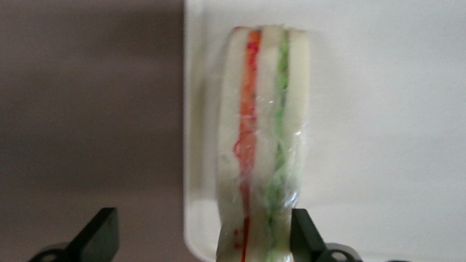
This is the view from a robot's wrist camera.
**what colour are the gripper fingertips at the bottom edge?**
black

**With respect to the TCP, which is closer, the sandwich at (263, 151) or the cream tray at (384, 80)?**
sandwich

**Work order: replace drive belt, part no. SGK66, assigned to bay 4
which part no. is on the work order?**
SGK66

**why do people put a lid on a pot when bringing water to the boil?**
The lid traps heat and steam, so the water boils faster.

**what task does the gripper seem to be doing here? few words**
picking up or placing a sandwich

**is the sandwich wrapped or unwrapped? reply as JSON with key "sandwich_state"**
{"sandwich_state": "wrapped"}

